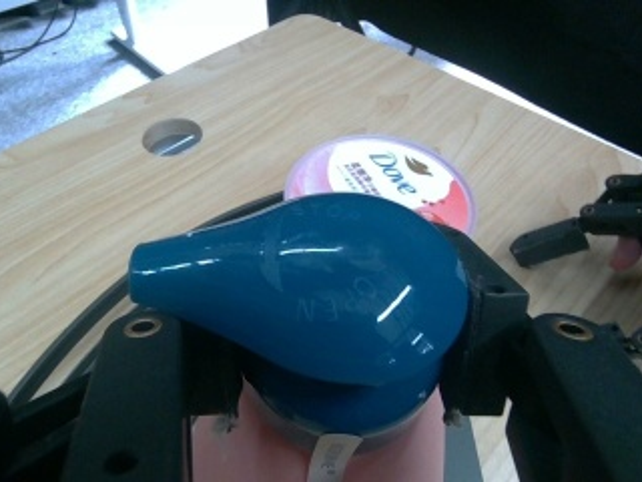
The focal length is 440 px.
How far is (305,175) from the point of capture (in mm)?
228

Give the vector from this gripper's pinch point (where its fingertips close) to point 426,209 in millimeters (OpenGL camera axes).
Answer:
(50, 23, -104)

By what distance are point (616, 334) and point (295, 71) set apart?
342mm

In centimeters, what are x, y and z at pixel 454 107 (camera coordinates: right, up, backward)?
(11.9, 12.0, -40.1)

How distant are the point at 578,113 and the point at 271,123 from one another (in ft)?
3.321

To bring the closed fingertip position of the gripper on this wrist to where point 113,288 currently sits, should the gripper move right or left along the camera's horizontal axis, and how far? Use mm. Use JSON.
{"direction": "left", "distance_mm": 109}

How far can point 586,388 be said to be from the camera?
60mm

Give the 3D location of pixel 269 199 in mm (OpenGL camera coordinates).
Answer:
(-32, 25, -264)

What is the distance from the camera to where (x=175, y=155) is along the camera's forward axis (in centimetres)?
34.3

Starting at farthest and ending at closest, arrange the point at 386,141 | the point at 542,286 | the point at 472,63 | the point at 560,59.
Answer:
the point at 472,63 > the point at 560,59 > the point at 542,286 > the point at 386,141

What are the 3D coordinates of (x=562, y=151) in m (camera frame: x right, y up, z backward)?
(0.196, 0.073, -0.368)

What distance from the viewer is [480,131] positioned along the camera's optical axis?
1.246 ft

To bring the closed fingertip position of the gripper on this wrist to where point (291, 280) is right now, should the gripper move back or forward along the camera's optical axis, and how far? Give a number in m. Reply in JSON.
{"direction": "back", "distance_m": 0.046}

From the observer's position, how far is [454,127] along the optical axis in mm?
381

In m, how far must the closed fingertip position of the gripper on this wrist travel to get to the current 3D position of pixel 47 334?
0.210

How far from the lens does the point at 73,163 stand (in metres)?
0.332

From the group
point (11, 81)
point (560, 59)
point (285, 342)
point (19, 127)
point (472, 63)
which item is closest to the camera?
point (285, 342)

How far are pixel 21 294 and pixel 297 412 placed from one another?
25.9cm

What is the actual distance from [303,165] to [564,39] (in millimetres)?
1071

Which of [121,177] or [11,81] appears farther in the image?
[11,81]

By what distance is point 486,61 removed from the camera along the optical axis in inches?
46.18

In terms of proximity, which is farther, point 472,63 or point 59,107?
point 59,107

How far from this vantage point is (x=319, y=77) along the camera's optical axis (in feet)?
1.386

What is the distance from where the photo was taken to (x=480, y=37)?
1.147 meters

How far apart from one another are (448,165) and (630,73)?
101.5cm

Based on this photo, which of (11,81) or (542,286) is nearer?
(542,286)

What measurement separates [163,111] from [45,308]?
0.667 ft
